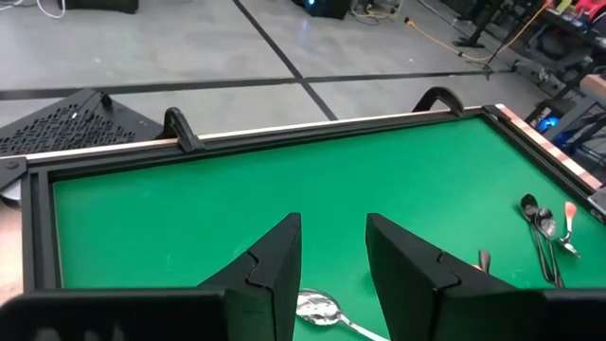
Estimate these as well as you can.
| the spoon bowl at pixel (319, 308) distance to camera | 0.30 meters. |
